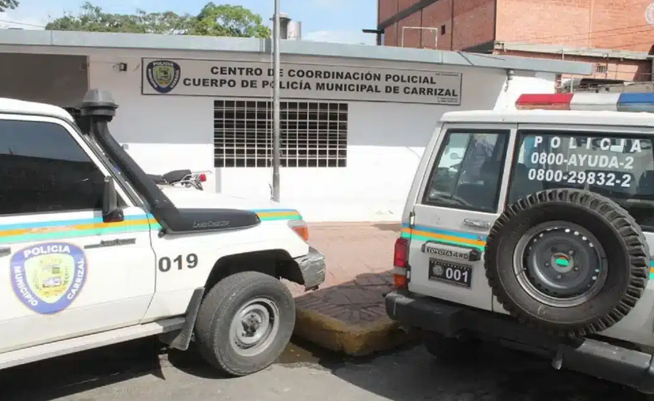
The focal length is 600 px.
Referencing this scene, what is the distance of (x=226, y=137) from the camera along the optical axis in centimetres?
1048

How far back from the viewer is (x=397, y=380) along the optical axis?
4.48 meters

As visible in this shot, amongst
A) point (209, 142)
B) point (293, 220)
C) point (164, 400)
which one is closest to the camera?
point (164, 400)

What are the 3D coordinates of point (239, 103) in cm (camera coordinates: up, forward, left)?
(169, 1044, 152)

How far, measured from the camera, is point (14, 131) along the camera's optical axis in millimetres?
3487

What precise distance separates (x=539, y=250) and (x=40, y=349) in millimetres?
2941

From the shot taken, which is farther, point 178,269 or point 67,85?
point 67,85

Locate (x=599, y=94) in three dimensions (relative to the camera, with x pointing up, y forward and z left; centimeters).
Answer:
(78, 440, -199)

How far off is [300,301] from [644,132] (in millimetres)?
3583

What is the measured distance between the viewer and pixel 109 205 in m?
3.66

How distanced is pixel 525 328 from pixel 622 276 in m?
0.73

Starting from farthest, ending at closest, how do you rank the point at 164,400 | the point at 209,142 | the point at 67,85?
the point at 67,85 → the point at 209,142 → the point at 164,400

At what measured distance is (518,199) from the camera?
378 centimetres

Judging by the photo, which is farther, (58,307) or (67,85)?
(67,85)

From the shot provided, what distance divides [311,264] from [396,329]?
3.20 feet

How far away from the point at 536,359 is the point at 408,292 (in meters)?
1.35

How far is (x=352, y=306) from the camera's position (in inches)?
228

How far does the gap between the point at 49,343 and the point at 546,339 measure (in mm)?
2937

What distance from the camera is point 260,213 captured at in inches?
180

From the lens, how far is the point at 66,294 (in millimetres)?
3528

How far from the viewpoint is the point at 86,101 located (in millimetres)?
3898

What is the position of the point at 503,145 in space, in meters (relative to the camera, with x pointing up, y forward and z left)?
(0.36, 3.92, -1.15)

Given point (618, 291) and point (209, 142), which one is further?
point (209, 142)
